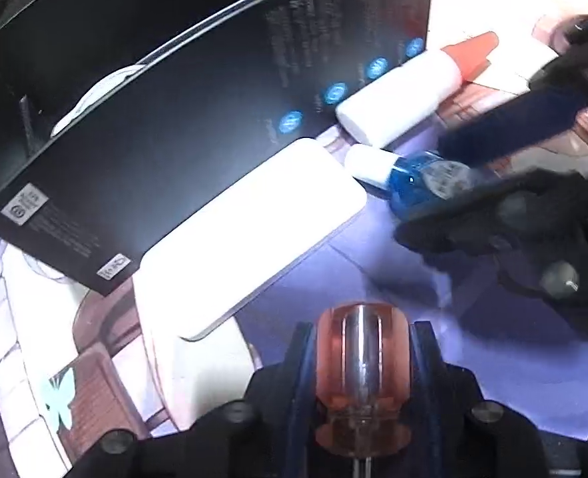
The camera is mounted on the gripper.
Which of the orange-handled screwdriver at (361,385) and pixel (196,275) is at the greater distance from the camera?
Pixel (196,275) is farther.
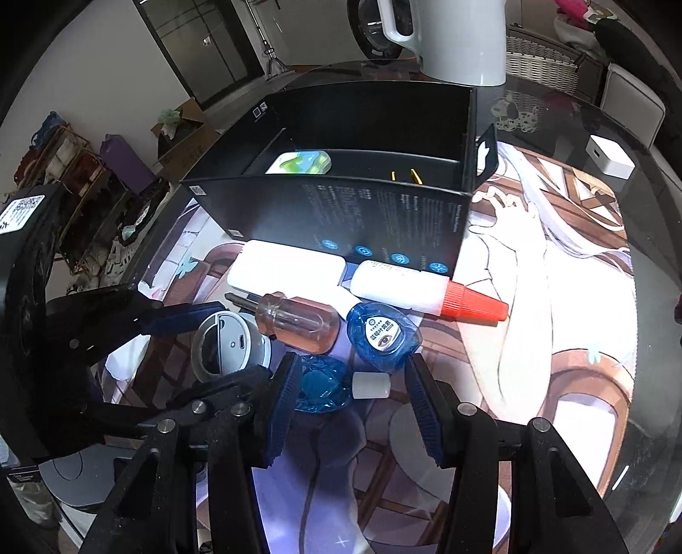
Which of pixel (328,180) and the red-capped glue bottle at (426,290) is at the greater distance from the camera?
The red-capped glue bottle at (426,290) is farther.
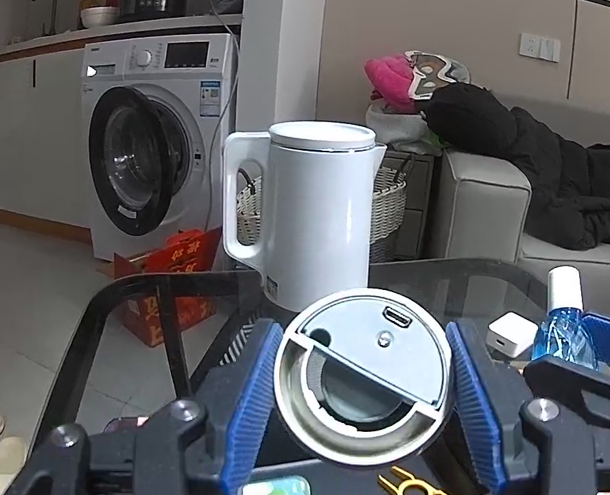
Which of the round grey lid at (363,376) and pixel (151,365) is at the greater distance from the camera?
Pixel (151,365) is farther.
